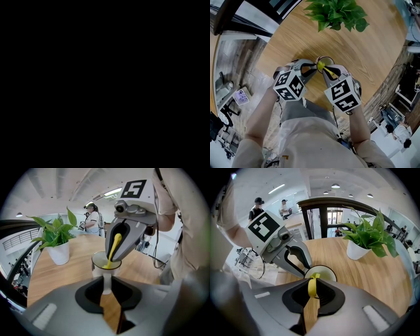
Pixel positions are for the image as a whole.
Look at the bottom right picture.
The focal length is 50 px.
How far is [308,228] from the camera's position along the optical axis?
1.515 feet

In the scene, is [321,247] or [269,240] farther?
[321,247]

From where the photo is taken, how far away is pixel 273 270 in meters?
1.189

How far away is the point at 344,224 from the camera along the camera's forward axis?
18.7cm

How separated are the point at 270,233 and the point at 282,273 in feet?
0.736

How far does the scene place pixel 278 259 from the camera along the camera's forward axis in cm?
11.2

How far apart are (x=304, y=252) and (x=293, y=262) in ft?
0.513

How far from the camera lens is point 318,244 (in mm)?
326

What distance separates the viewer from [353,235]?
5.83 inches

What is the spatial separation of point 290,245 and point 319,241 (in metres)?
0.240

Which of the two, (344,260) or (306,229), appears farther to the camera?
(306,229)

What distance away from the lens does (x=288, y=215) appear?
6.653 ft

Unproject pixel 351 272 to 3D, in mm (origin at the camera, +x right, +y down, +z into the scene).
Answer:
(164, 85, 185)

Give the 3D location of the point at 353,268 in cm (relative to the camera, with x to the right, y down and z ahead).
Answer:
(18.1, 7.1, 19.3)

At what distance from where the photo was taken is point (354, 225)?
7.07 inches

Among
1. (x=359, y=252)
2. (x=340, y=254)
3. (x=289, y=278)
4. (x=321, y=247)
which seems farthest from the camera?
(x=321, y=247)

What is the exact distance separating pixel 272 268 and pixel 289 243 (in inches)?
69.07
